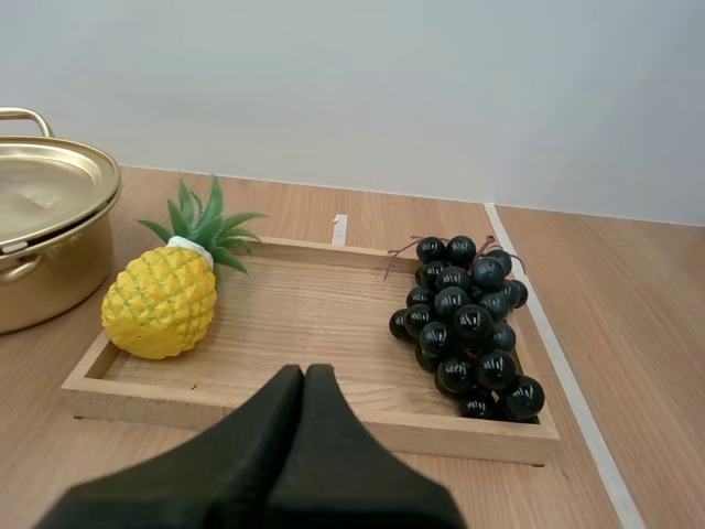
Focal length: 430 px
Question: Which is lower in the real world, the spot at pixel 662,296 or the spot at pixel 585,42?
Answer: The spot at pixel 662,296.

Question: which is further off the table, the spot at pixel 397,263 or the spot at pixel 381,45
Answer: The spot at pixel 381,45.

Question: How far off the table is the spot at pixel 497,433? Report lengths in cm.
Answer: Approx. 2.4 cm.

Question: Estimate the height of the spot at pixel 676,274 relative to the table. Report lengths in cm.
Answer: Approx. 0.0 cm.

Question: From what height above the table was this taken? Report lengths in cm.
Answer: Approx. 21.8 cm.

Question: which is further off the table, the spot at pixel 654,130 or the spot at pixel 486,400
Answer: The spot at pixel 654,130.

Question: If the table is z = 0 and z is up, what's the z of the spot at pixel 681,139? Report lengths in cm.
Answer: Approx. 9.6 cm.

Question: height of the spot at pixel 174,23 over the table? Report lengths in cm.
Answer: Approx. 14.9 cm.

